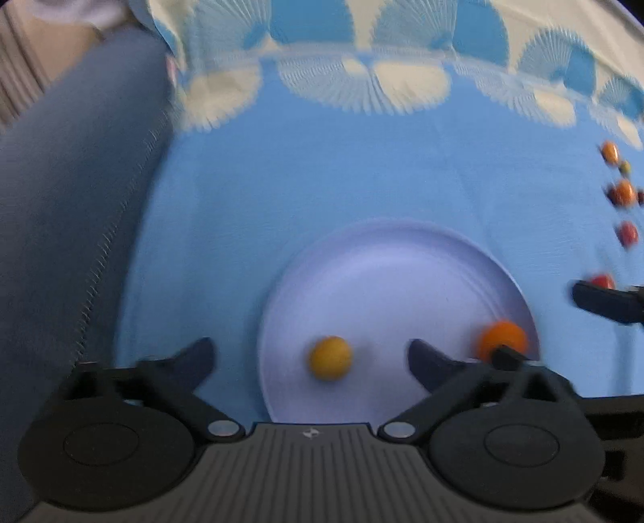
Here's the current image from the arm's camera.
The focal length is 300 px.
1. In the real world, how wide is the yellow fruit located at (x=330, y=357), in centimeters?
2.9 centimeters.
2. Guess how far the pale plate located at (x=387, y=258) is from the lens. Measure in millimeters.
233 millimeters.
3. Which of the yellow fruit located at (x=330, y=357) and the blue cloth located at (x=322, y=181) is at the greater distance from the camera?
The blue cloth.
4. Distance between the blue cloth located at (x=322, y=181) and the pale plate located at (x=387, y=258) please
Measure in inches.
4.4 inches.
